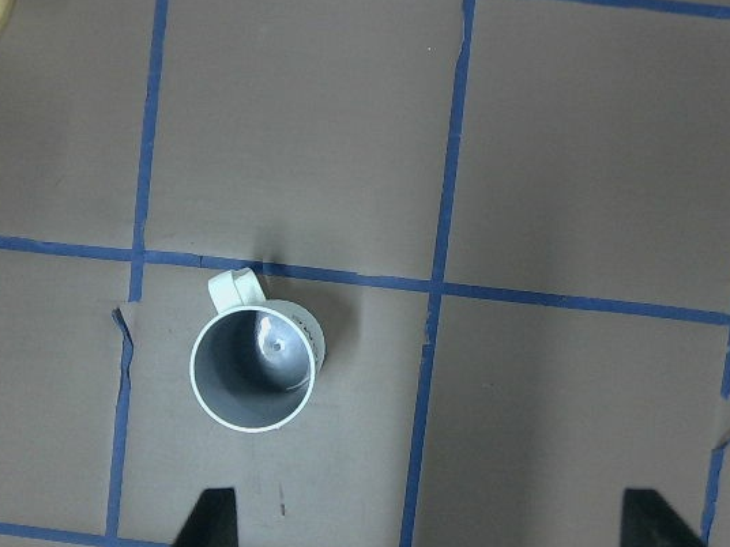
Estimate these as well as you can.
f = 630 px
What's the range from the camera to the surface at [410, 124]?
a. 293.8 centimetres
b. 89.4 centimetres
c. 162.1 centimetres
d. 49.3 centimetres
d.
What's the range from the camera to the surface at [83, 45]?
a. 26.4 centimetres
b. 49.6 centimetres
b.
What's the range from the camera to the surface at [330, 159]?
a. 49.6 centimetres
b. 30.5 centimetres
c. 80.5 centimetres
a.
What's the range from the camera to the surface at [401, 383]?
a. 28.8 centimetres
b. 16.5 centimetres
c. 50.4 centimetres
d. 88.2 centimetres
c.
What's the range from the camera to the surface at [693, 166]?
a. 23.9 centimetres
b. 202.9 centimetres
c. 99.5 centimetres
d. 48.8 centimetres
d.
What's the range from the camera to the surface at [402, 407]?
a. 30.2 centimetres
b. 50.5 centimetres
b.
